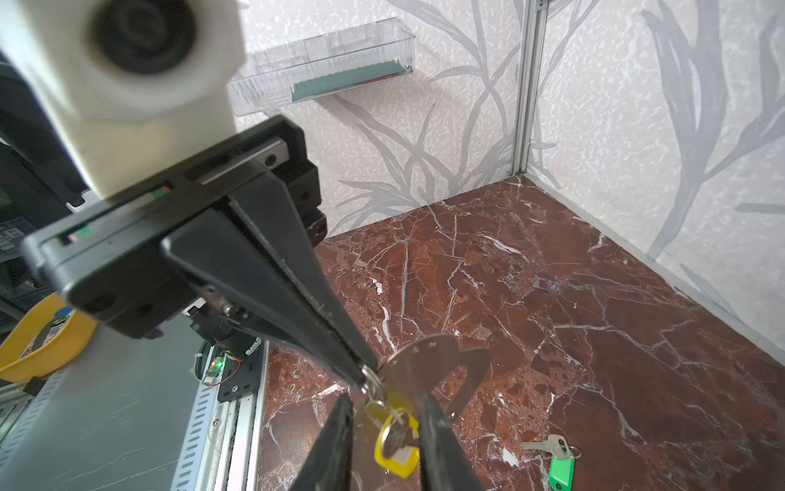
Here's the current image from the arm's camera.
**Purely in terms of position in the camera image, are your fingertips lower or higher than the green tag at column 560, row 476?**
higher

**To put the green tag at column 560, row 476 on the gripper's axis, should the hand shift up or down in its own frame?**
down

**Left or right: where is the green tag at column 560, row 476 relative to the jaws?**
right

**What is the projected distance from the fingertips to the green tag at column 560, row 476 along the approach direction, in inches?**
about 4 in

